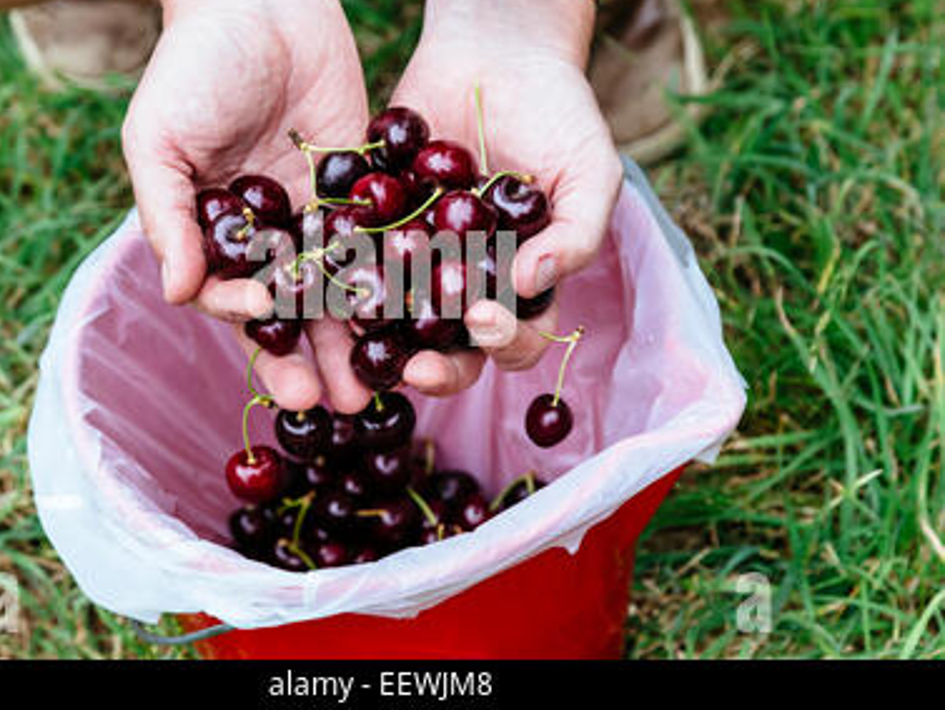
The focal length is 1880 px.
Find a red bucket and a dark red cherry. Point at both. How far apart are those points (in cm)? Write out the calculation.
Red bucket: at (482, 610), depth ≈ 73.1 cm
Dark red cherry: at (444, 164), depth ≈ 75.9 cm
Difference across the image ≈ 17.6 cm
Depth difference = 75.9 − 73.1 = 2.8 cm
Total distance = √(difference across the image² + depth difference²) = √(17.6² + 2.8²) = 17.8 cm
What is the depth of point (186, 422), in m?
0.84
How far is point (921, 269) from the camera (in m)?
0.92
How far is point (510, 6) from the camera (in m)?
0.81
